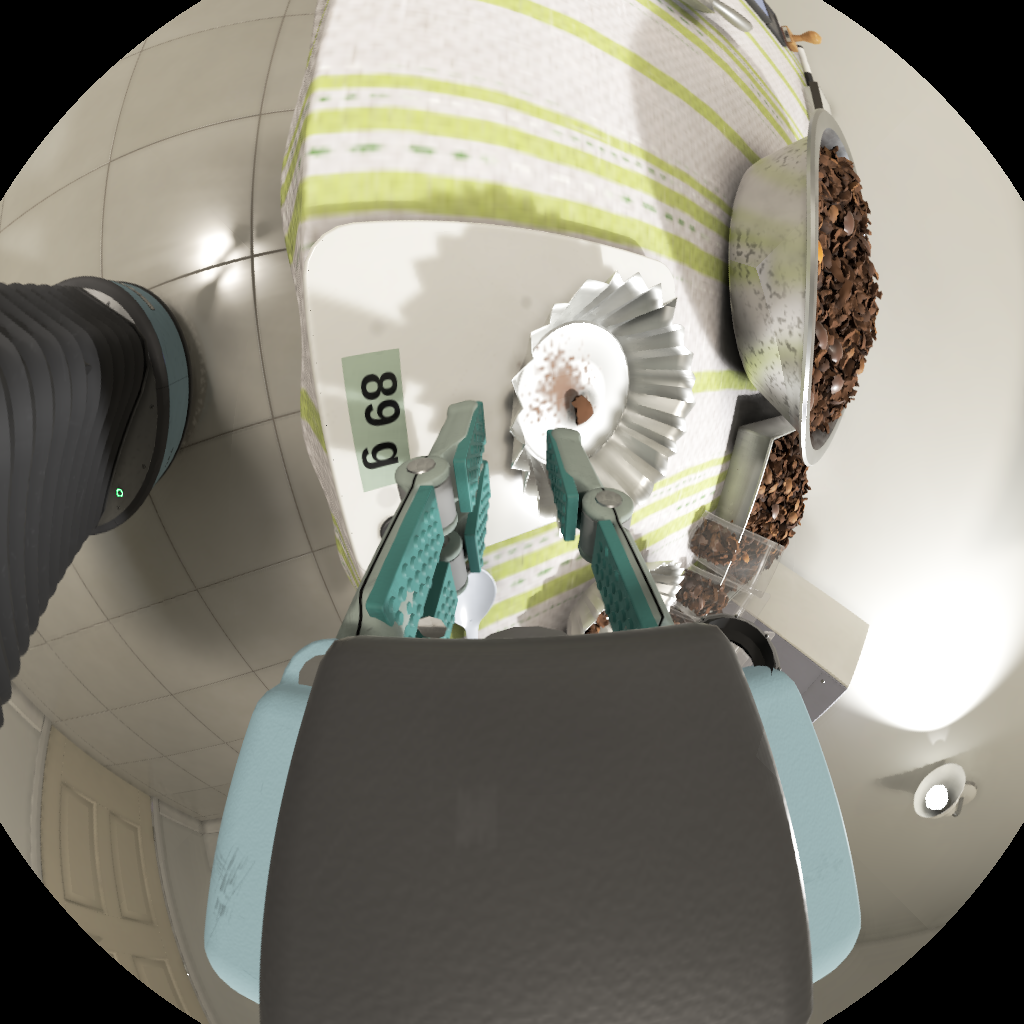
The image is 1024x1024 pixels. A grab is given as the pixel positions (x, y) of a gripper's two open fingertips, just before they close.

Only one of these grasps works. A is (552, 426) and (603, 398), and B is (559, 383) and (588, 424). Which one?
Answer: A

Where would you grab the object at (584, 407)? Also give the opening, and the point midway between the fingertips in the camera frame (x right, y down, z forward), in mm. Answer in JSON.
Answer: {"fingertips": [[556, 419], [599, 397]], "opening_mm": 33, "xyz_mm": [37, -58, 194]}

